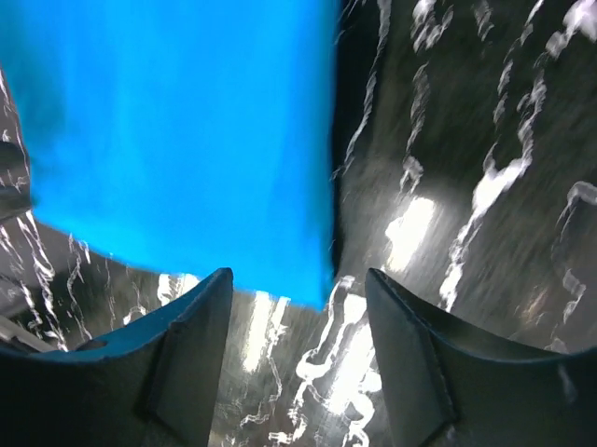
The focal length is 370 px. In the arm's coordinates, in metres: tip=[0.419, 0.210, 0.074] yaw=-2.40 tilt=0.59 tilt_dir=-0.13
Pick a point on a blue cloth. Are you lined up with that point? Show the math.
Blue cloth: pixel (177, 116)
Spot straight below the gripper: (346, 216)
Error right in the image ≈ -0.080 m
Error up in the image ≈ 0.055 m
Image right, in the arm's axes = (cos(yaw), sin(yaw)) = (cos(-2.40), sin(-2.40)) = (-0.737, -0.675)
Image up, in the arm's axes = (-sin(yaw), cos(yaw)) = (0.675, -0.737)
Move = error right * image right + error up * image up = -0.080 * (-0.737, -0.675) + 0.055 * (0.675, -0.737) = (0.096, 0.013) m
Target = tip + move = (0.419, 0.210) + (0.096, 0.013) = (0.515, 0.223) m
Length of the move = sqrt(0.096^2 + 0.013^2) = 0.097 m
Lined up (within 0.02 m)? 0.097 >= 0.02, so no
